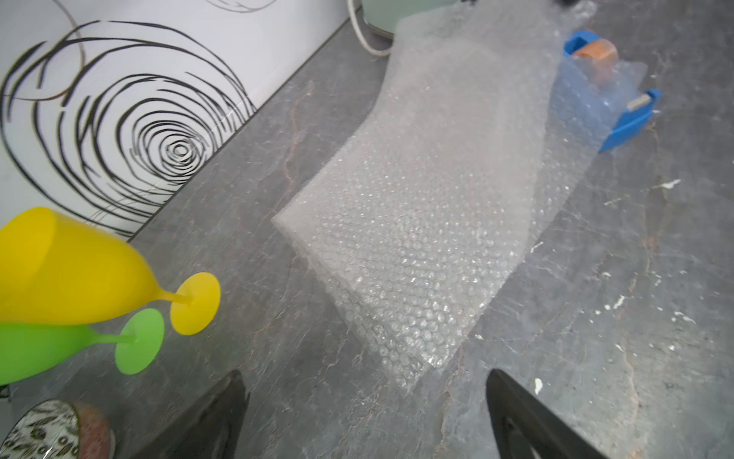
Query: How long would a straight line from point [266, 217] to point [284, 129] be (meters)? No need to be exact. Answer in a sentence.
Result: They're about 0.14 metres apart.
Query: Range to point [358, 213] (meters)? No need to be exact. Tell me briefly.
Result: Around 0.31 metres.
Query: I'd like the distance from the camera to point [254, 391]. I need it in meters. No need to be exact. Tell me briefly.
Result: Somewhere near 0.27 metres.
